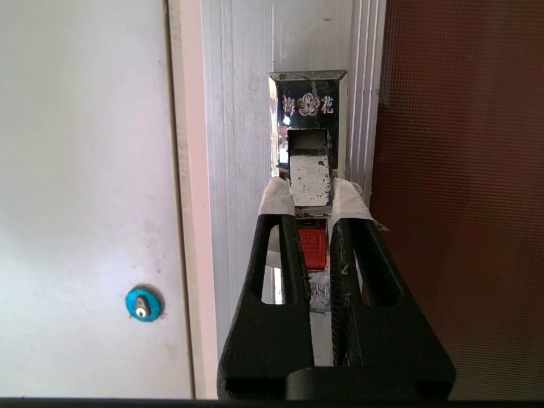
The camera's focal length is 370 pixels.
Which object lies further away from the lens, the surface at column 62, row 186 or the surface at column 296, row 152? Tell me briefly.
Probably the surface at column 62, row 186.
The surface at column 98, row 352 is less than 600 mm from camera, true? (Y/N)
Y
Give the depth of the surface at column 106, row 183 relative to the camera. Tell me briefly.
411 mm, roughly.
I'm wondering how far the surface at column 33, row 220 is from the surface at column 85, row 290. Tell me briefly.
roughly 104 mm
